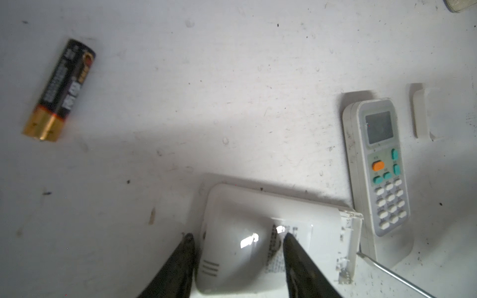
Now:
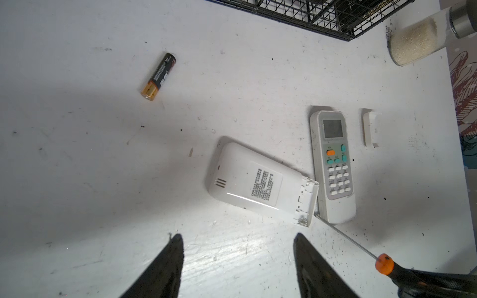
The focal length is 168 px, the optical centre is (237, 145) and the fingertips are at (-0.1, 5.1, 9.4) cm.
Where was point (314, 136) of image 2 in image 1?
[351, 143]
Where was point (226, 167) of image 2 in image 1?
[216, 236]
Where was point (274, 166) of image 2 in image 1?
[298, 211]
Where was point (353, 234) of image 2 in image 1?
[406, 263]
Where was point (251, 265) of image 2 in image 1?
out of view
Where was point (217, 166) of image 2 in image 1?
[201, 231]
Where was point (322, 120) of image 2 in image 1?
[365, 117]
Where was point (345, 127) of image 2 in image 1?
[396, 120]
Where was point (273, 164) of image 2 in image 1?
[295, 208]
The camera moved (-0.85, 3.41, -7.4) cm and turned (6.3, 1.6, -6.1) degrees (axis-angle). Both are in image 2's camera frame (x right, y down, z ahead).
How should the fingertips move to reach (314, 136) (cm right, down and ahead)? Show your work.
In image 1: (351, 143)
Lens distortion: small
Without the rotation = (351, 143) rotated by (-6.3, -1.6, 6.1) degrees = (344, 173)
Shift in y = 173 - 136 = 37 px
Pixels from centre = 173 - 145 = 28 px
Depth = (focal length * move down - pixels from centre * move ahead) / shift = (168 * 3.41 - 28 * (-7.4)) / 37 = (572.88 - (-207.2)) / 37 = 780.08 / 37 = 21.1 cm
Right of the camera = (x - centre x) * depth / focal length = (314 - 237) * 21.1 / 168 = 9.7 cm
Down from the camera = (y - centre y) * depth / focal length = (136 - 145) * 21.1 / 168 = -1.1 cm
From the fingertips = (right, down, depth) - fingertips = (9.7, -1.1, 21.1) - (-0.1, 5.1, 9.4) = (9.8, -6.2, 11.7) cm
If I closed now, would that point be between the fingertips? no
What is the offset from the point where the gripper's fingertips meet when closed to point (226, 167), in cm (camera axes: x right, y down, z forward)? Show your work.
In image 1: (216, 236)
Lens distortion: small
Without the rotation = (216, 236) rotated by (-6.3, -1.6, 6.1) degrees = (198, 259)
Shift in y = 259 - 167 = 92 px
Pixels from centre = 259 - 145 = 114 px
Depth = (focal length * move down - pixels from centre * move ahead) / shift = (168 * 3.41 - 114 * (-7.4)) / 92 = (572.88 - (-843.6)) / 92 = 1416.48 / 92 = 15.4 cm
Right of the camera = (x - centre x) * depth / focal length = (226 - 237) * 15.4 / 168 = -1.0 cm
Down from the camera = (y - centre y) * depth / focal length = (167 - 145) * 15.4 / 168 = 2.0 cm
From the fingertips = (right, down, depth) - fingertips = (-1.0, 2.0, 15.4) - (-0.1, 5.1, 9.4) = (-0.9, -3.1, 6.0) cm
If I closed now, would that point be between the fingertips? no
